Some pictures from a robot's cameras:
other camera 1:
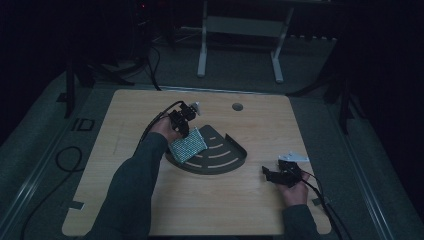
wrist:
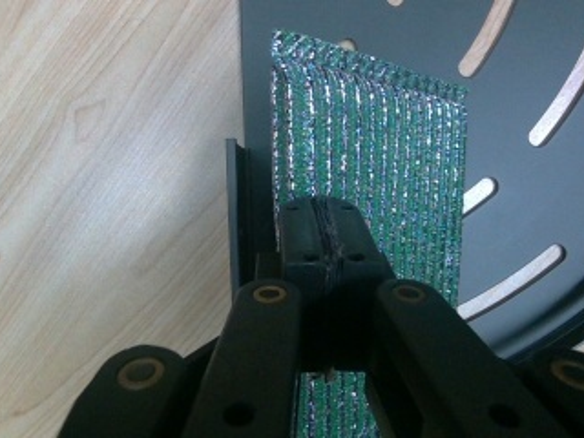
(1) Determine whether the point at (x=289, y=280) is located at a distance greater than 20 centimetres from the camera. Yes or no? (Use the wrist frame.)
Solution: no
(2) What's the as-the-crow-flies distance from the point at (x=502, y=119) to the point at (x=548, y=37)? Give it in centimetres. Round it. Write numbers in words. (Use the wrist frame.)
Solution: four centimetres
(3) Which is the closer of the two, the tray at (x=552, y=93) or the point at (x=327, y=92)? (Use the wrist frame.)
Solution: the point at (x=327, y=92)
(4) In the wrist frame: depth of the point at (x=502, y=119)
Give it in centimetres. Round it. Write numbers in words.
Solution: sixteen centimetres
